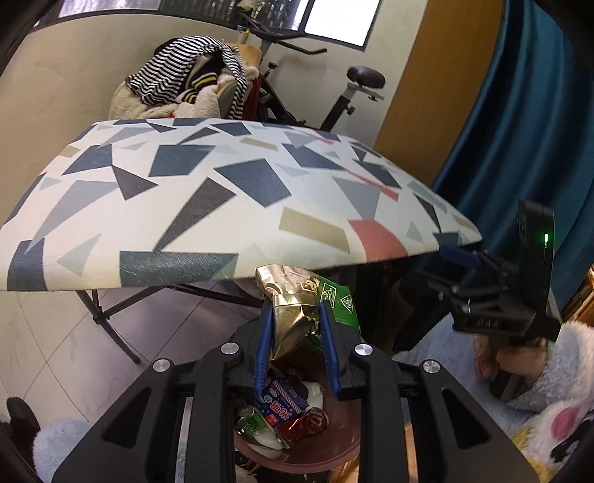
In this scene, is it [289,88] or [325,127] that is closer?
[325,127]

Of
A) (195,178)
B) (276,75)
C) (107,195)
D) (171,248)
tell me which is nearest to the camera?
(171,248)

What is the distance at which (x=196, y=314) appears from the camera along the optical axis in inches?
25.55

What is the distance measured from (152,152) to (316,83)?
4.223 ft

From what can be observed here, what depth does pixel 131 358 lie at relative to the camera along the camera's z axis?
1.459ft

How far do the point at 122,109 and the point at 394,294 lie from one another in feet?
4.714

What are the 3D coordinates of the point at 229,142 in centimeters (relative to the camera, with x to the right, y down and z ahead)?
(-13.8, -22.0, 43.2)

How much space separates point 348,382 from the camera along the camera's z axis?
0.210 ft

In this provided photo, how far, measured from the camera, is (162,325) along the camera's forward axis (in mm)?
582

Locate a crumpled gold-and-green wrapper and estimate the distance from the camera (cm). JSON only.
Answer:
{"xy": [297, 320], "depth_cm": 12.5}

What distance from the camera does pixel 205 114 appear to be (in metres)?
0.643

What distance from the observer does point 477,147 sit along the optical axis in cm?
56.3

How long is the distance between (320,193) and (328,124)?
0.950 m

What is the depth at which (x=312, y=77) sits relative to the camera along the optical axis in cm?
117.7

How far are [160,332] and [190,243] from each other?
0.534 m

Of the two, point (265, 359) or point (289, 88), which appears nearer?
point (265, 359)

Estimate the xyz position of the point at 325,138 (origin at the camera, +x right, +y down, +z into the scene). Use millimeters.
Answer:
(93, -337, 653)

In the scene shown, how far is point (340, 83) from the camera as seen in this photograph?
1138 millimetres
